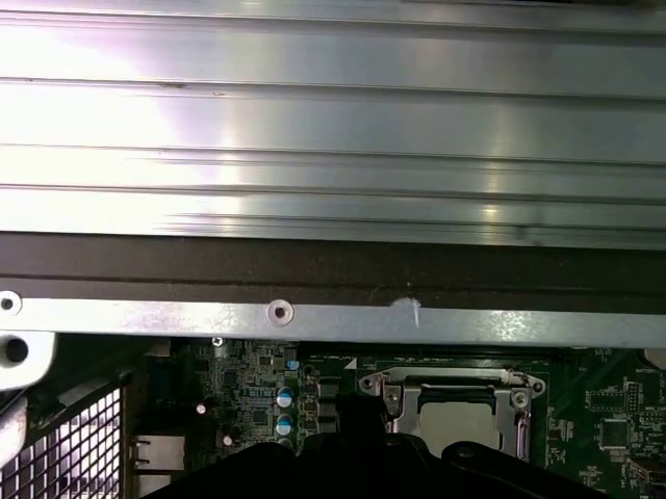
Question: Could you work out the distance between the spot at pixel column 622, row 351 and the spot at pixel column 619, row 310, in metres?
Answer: 0.191

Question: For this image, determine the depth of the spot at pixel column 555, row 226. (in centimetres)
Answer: 25.1

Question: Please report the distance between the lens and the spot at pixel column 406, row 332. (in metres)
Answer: 0.076

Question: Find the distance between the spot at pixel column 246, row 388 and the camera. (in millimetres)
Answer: 224

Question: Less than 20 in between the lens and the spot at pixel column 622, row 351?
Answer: yes

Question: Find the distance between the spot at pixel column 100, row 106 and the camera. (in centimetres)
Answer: 24.6

